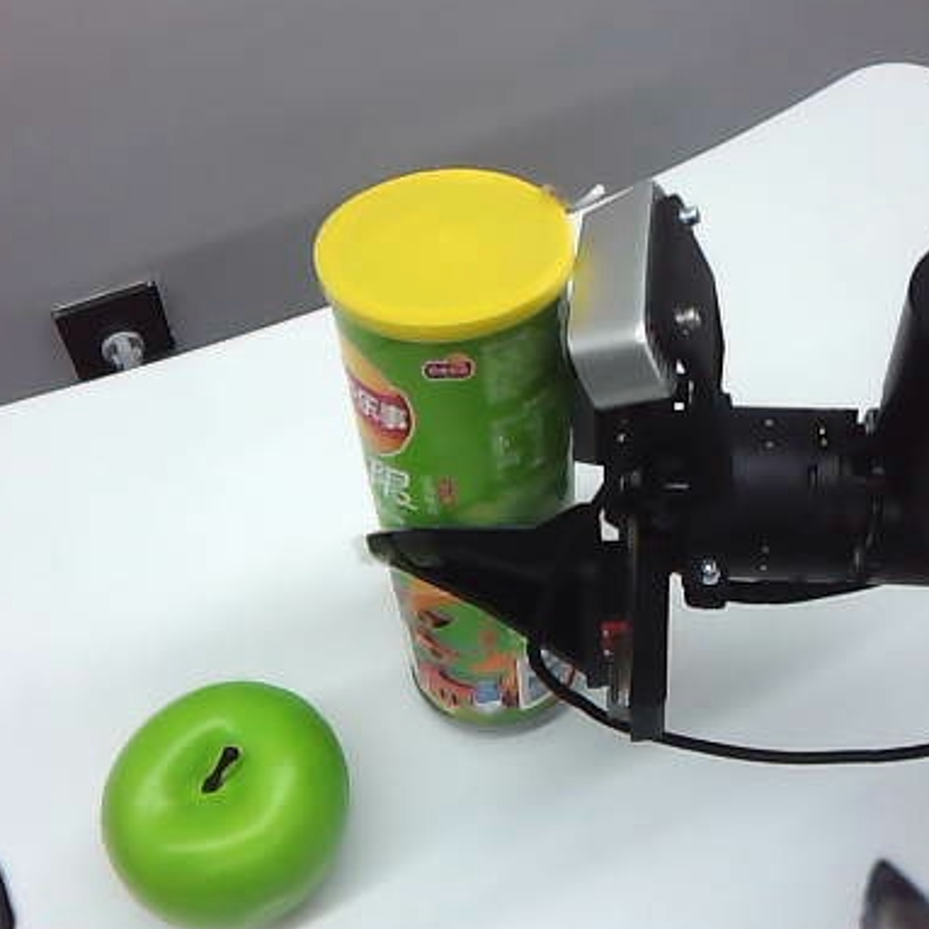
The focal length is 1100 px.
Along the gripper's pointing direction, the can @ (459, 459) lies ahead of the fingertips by 21.1 centimetres.
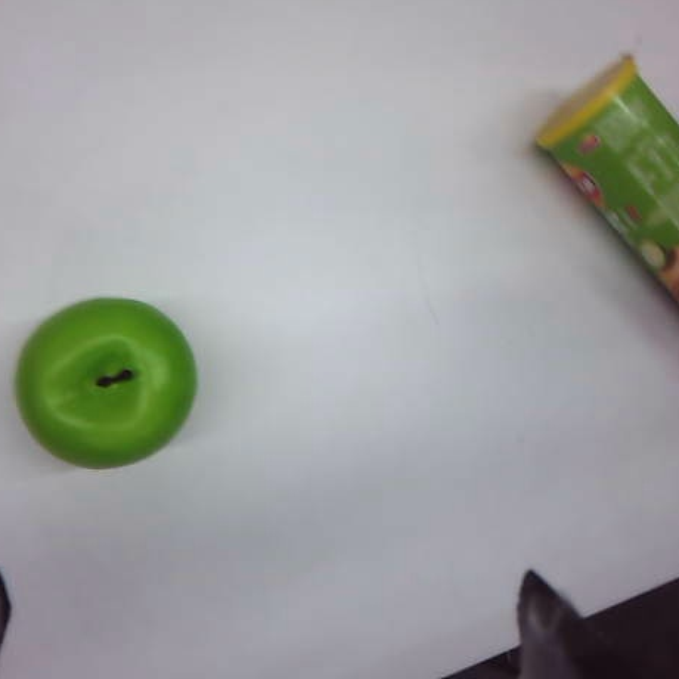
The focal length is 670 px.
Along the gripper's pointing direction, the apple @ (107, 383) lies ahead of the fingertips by 18.0 centimetres.
